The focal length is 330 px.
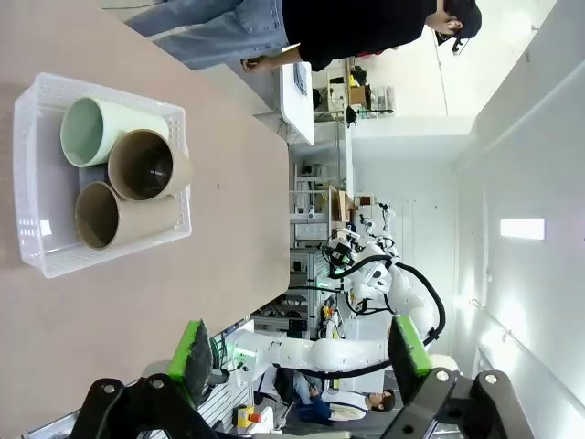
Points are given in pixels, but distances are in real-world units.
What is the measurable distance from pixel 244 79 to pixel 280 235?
7.432 ft

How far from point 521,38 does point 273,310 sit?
4.509m

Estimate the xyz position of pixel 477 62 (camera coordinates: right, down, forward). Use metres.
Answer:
(2.581, -2.253, 3.725)

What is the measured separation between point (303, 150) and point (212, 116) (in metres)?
3.744

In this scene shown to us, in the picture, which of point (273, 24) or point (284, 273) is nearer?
point (273, 24)

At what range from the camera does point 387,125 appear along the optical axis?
13.320 ft

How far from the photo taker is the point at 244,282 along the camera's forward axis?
34.67 inches

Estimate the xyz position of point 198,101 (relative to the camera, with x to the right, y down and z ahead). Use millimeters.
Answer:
(-203, -266, 667)

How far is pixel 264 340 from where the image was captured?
43.89 inches

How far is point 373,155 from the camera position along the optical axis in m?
4.670

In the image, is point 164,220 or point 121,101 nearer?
point 121,101

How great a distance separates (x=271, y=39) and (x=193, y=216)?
2.461ft

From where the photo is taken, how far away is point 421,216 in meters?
4.621

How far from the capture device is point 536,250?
205.1cm

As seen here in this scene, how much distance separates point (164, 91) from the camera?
55.6 centimetres

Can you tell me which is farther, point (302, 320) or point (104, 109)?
point (302, 320)

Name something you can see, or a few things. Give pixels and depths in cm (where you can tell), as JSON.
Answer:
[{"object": "pale mint green cup", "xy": [90, 132], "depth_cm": 37.4}, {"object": "basket", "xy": [41, 230]}]

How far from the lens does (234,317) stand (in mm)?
817
